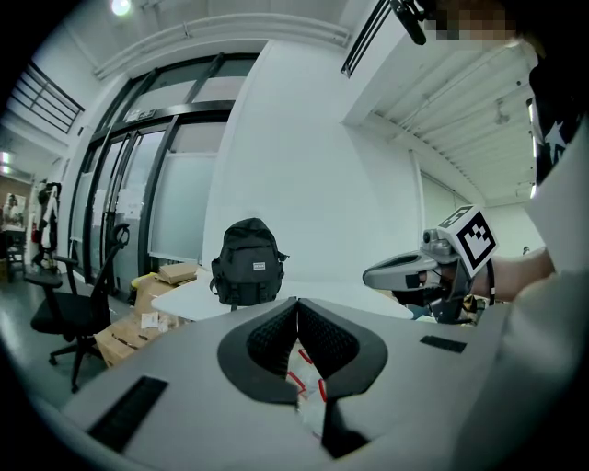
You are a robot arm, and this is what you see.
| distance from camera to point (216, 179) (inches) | 40 |
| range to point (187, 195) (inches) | 51 |
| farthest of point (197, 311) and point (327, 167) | point (327, 167) |
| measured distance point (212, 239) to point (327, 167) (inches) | 47 |
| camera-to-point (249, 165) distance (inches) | 43 |
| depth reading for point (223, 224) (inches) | 41 |
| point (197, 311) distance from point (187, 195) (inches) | 55 |
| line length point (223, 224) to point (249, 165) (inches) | 22 |
